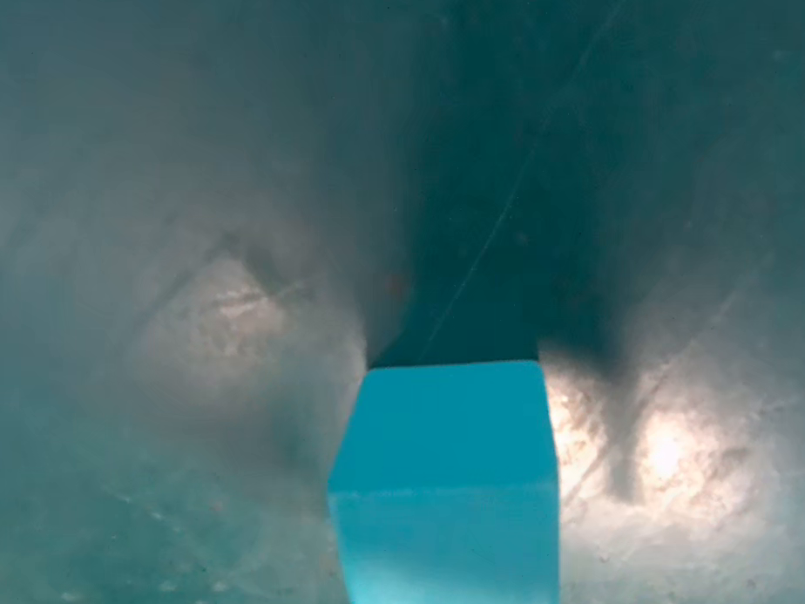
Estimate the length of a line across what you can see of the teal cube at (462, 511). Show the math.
Physical span ≈ 3.0 cm
Edge pixels: (331, 520), (559, 506)
Span in pixels = √((559 − 331)² + (520 − 506)²) = 228 px
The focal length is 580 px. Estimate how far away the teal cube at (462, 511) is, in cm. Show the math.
Distance = focal length × physical span / span in pixels = 580 × 3.0 / 228 = 7.6 cm
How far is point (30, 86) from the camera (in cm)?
7.9
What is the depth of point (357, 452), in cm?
8.1
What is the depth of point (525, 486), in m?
0.074
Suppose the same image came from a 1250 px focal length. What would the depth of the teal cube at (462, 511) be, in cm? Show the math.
Distance = focal length × physical span / span in pixels = 1250 × 3.0 / 228 = 16.4 cm
